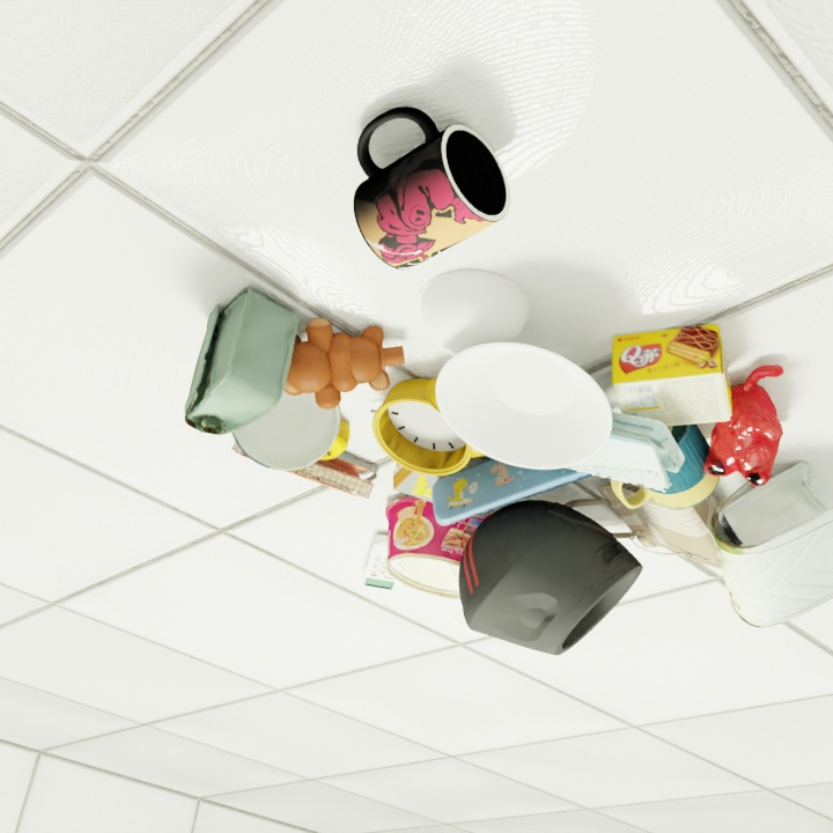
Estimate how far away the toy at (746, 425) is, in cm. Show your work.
Endpoints: (780, 365), (751, 484)
True size ≈ 12.7 cm
Size in pixels = √((780 − 751)² + (484 − 365)²) = 122 px
Focal length ≈ 1060 px
Distance = focal length × true size / size in pixels = 1060 × 12.7 / 122 = 110.3 cm
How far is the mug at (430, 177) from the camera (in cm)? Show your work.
Endpoints: (406, 106), (406, 267)
True size ≈ 12.9 cm
Size in pixels = 267 − 106 = 161 px
Distance = focal length × true size / size in pixels = 1060 × 12.9 / 161 = 84.9 cm
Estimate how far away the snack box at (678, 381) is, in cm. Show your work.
Endpoints: (611, 379), (728, 380)
True size ≈ 11.5 cm
Size in pixels = √((728 − 611)² + (380 − 379)²) = 117 px
Distance = focal length × true size / size in pixels = 1060 × 11.5 / 117 = 104.2 cm
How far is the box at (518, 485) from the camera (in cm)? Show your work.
Endpoints: (439, 523), (584, 473)
True size ≈ 17.3 cm
Size in pixels = √((584 − 439)² + (523 − 473)²) = 153 px
Distance = focal length × true size / size in pixels = 1060 × 17.3 / 153 = 119.9 cm
